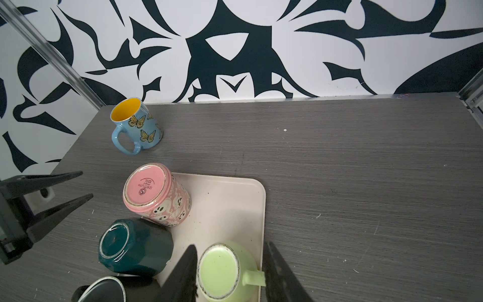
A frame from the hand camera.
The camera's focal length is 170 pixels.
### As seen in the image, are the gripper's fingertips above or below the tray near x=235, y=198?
Below.

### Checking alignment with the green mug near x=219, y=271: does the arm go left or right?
left

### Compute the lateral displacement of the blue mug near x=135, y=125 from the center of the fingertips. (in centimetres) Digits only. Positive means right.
-23.7

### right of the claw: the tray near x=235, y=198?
Yes.

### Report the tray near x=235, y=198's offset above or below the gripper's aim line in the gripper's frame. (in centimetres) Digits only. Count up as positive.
-16.4

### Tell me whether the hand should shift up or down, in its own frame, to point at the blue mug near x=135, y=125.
down

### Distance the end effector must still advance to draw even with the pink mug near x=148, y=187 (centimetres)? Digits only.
17.9

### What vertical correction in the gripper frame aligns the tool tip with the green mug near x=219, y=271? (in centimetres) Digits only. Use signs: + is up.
-13.8

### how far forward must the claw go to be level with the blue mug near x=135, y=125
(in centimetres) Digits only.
35.8

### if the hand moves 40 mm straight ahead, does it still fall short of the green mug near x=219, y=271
Yes.

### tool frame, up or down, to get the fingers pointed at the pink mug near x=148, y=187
down

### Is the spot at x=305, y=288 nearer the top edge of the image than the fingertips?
No.

